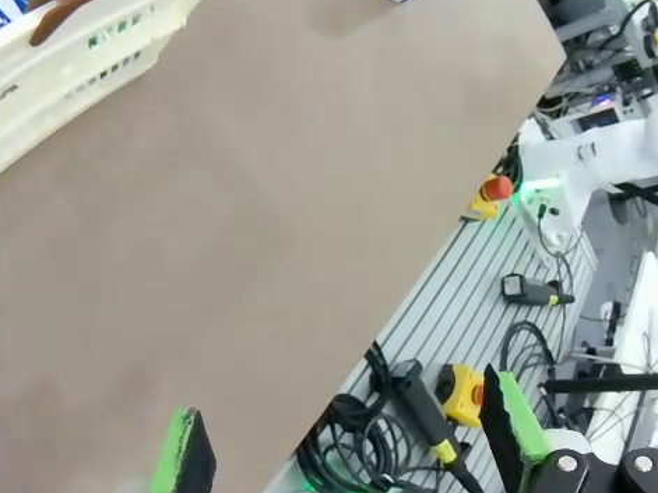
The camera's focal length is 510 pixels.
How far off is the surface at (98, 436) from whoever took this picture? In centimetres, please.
34
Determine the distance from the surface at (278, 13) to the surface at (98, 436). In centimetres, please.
43
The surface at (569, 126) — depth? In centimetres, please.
285
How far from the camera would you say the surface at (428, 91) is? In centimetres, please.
62
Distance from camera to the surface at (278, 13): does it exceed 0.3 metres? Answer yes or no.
yes
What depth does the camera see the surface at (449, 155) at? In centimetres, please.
63
